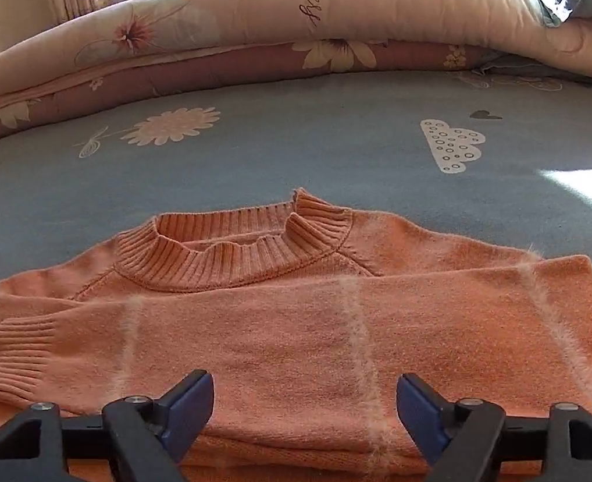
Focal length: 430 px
The distance of the folded sleeve near <321, 346> from the collar near <235, 247> is about 12.3 centimeters.
The distance of the rolled floral quilt near <229, 31> from the spot at <331, 428> is about 67.2 centimeters.
The distance of the spot at <88, 311> from the spot at <146, 276> is about 5.5 centimeters.
The distance of the spot at <373, 356> from the spot at <400, 350> is about 1.5 centimeters.
The distance of the spot at <357, 400> from the spot at <541, 129> is about 42.9 centimeters.
The range from the camera to the folded sleeve near <321, 346> is 22.7 centimeters.
In this image, the depth of the spot at <357, 400> is roughly 19.4 centimeters.
